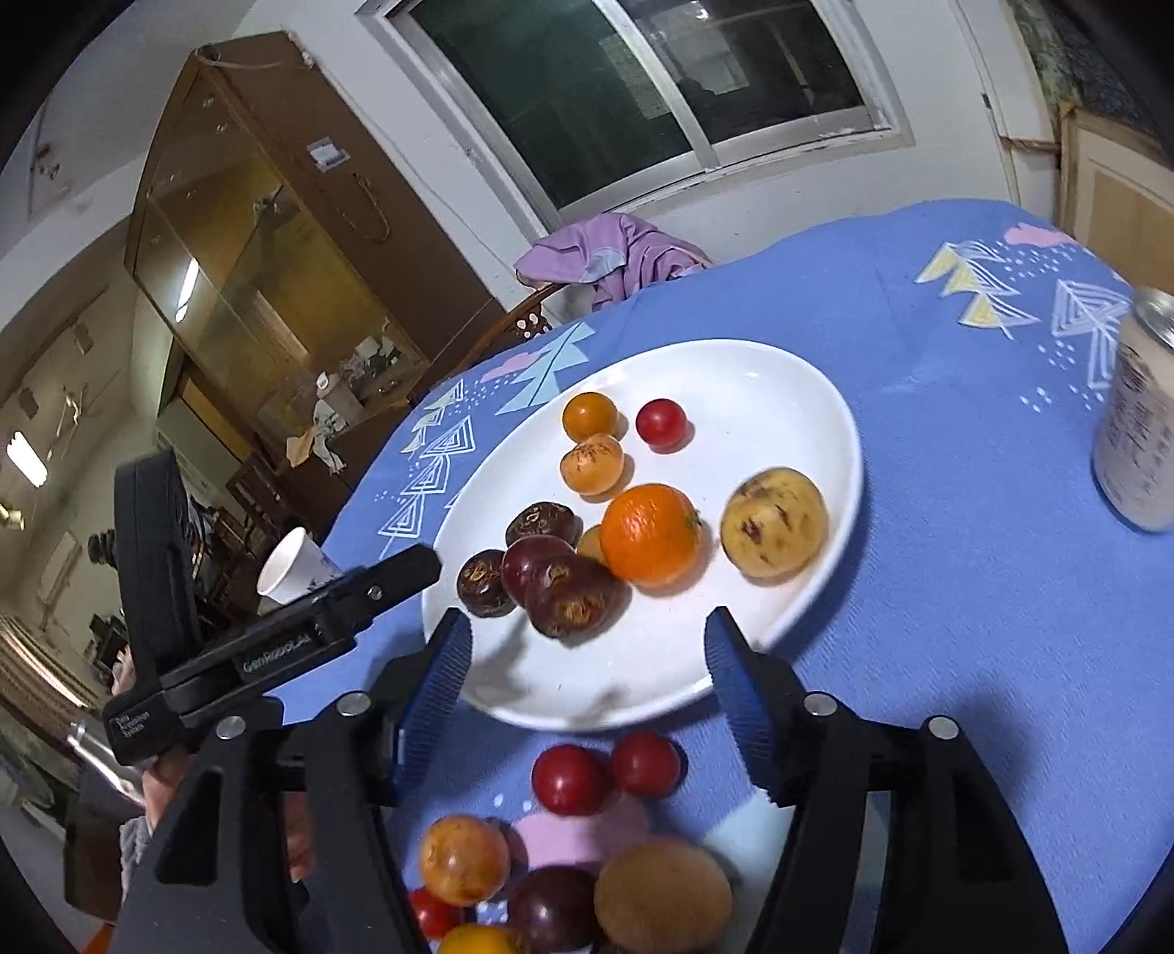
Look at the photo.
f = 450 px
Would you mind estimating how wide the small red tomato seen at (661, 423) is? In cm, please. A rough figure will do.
3 centimetres.
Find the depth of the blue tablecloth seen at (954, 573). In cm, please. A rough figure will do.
14 centimetres.
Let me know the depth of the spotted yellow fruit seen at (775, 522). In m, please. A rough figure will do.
0.15 metres.
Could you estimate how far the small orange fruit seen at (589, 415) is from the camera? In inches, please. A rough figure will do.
12 inches.
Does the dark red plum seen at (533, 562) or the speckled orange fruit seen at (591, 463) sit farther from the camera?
The speckled orange fruit.
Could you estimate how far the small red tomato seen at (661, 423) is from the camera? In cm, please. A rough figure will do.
26 centimetres.
